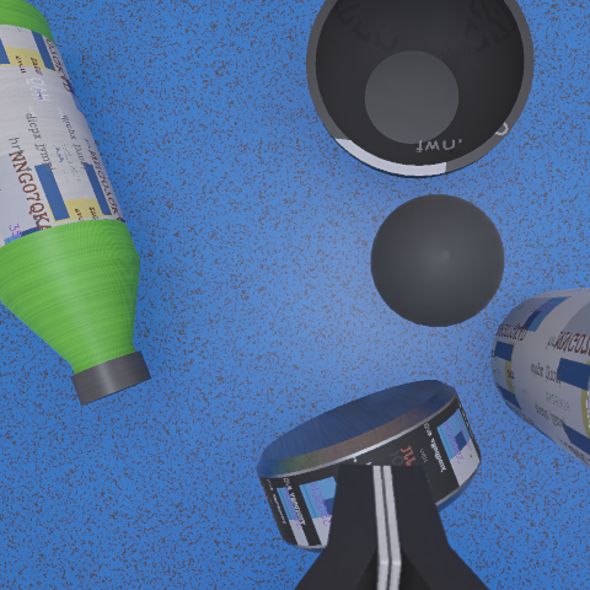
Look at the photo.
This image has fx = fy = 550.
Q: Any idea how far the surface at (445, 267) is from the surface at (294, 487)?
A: About 9.6 centimetres
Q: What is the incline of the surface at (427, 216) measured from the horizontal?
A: About 37 deg
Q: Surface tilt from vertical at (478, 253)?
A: About 63 deg
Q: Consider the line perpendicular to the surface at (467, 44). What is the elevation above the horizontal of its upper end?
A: About 40 deg
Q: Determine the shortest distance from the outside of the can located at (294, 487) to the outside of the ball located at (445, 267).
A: About 2.2 centimetres
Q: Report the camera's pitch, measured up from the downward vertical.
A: About 7 deg
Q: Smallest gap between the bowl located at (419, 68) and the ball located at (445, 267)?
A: About 0.7 centimetres
